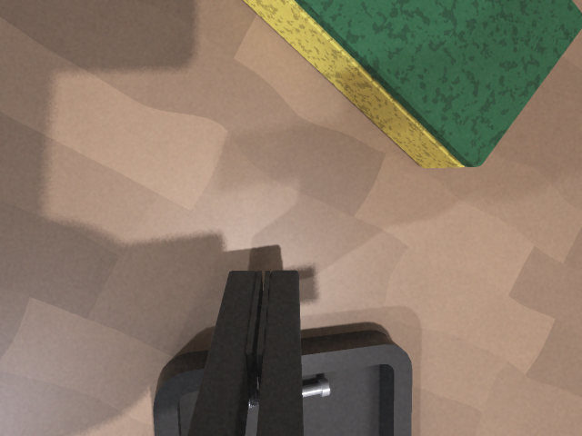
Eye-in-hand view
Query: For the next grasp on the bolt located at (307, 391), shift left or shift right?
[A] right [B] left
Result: A
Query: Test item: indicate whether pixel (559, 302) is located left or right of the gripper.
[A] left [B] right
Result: B
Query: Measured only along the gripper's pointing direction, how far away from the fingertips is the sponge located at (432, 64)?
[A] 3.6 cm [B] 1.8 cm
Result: B
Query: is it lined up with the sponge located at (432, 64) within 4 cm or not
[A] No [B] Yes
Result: A
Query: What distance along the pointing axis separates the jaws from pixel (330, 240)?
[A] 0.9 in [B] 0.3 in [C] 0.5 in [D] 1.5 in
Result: A
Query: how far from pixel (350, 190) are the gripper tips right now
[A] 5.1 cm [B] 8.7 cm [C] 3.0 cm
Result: A
